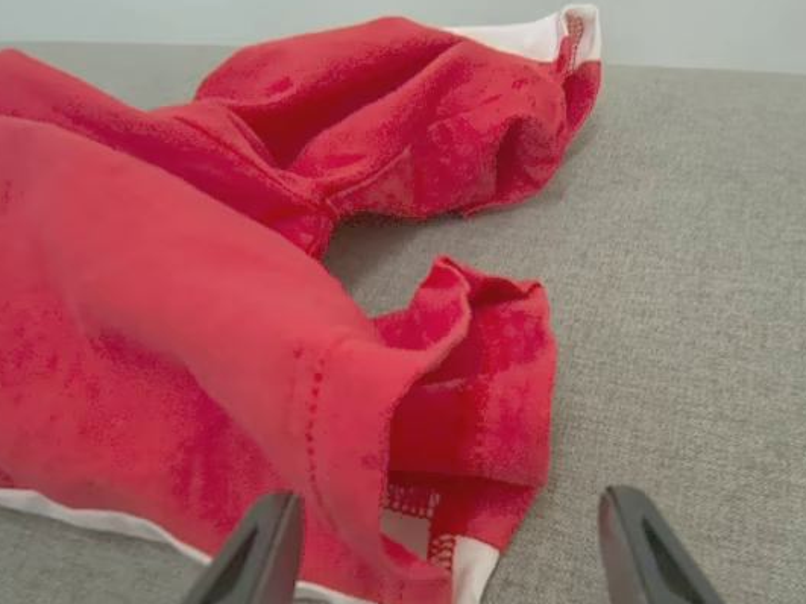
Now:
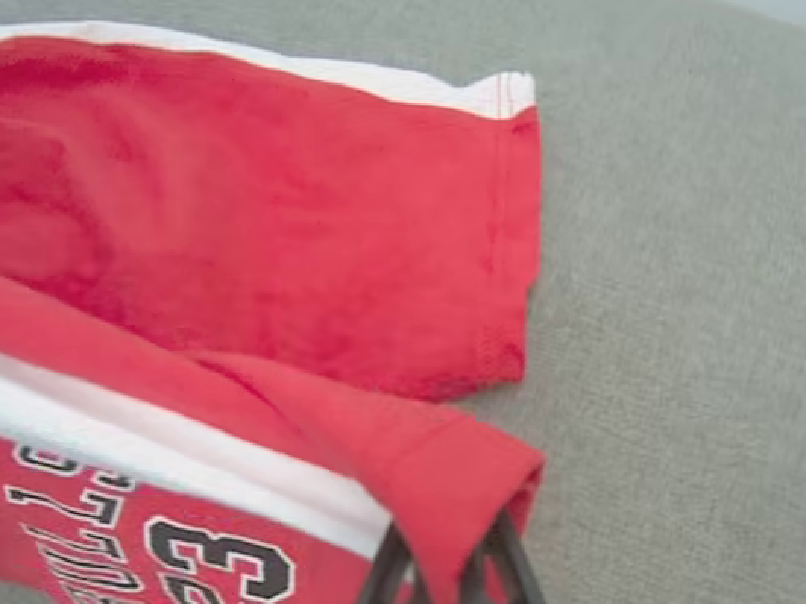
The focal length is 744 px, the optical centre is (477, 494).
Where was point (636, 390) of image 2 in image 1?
out of view
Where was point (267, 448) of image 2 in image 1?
moved
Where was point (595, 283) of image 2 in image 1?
out of view
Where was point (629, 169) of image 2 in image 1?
out of view
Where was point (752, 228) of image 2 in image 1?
out of view
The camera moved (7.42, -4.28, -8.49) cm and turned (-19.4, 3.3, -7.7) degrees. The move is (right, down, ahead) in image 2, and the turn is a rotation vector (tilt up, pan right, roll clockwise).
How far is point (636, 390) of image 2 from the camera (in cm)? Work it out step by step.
Same point in image 1: out of view, so can't triangulate
Estimated depth: about 25.8 cm
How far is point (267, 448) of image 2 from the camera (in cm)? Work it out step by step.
Same point in image 1: it moved, so can't triangulate
Estimated depth: about 11.5 cm
